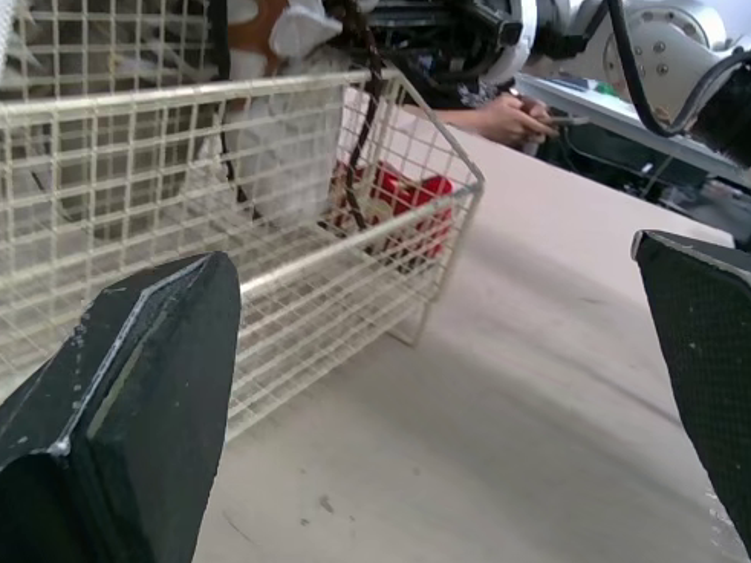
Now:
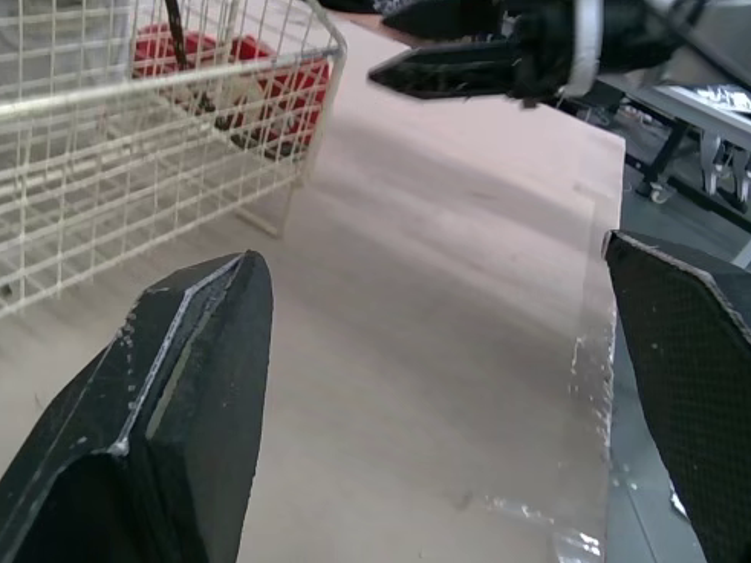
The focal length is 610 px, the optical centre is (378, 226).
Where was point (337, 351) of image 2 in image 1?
[484, 464]
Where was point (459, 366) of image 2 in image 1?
[597, 480]
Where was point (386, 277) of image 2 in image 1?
[517, 389]
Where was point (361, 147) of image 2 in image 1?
[476, 256]
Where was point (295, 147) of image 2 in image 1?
[429, 263]
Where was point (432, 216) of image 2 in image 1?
[550, 325]
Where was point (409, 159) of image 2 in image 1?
[521, 266]
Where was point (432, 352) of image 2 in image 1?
[569, 466]
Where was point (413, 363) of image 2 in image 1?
[554, 477]
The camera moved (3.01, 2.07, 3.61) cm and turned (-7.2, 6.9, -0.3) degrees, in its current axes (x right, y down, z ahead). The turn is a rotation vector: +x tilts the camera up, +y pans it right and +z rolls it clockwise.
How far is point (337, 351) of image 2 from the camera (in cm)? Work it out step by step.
Same point in image 1: (484, 464)
Lens distortion: small
Without the rotation = (484, 464) rotated by (7.2, -6.9, 0.3) degrees = (406, 377)
Disparity in x = 406 − 337 = 69 px
Pixels from centre = 406 − 378 = 28 px
Depth = (focal length × move right − pixels from centre × move ahead) ÷ disparity = (610 × 3.01 − 28 × 3.61) ÷ 69 = (1836.1 − 101.08) ÷ 69 = 1735.02 ÷ 69 = 25.1 cm
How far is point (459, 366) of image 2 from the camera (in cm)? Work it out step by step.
Same point in image 1: (597, 480)
Lens distortion: small
Without the rotation = (597, 480) rotated by (7.2, -6.9, 0.3) degrees = (509, 388)
Disparity in x = 509 − 459 = 50 px
Pixels from centre = 509 − 378 = 131 px
Depth = (focal length × move right − pixels from centre × move ahead) ÷ disparity = (610 × 3.01 − 131 × 3.61) ÷ 50 = (1836.1 − 472.91) ÷ 50 = 1363.19 ÷ 50 = 27.3 cm
